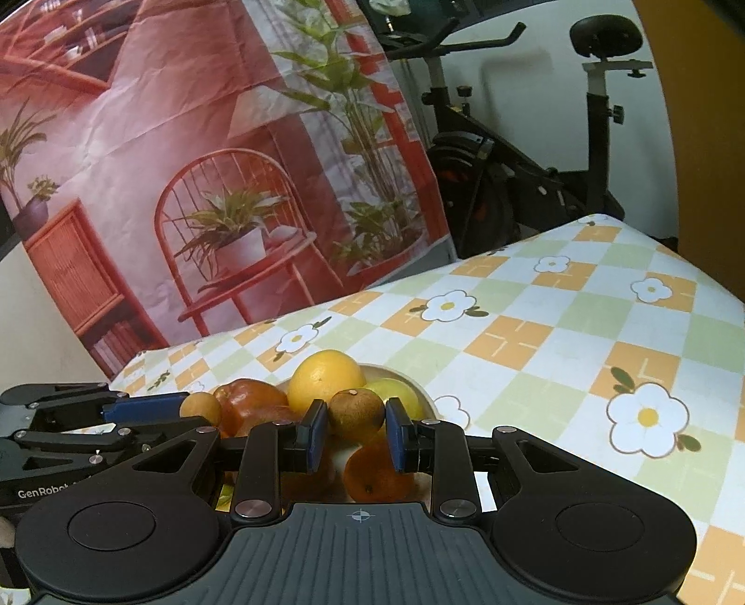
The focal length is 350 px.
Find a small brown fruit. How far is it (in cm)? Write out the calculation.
Position in the image: (355, 410)
Edge pixels: (349, 439), (361, 388)
Span in the image = √((361 - 349)² + (439 - 388)²) = 52 px
Actual span ≈ 2.1 cm
Depth = focal length × actual span / span in the image = 350 × 2.1 / 52 = 14.1 cm
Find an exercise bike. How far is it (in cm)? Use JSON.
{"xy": [492, 187], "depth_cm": 105.3}
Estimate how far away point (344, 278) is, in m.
1.076
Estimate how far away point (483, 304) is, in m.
0.309
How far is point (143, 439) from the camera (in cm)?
14.4
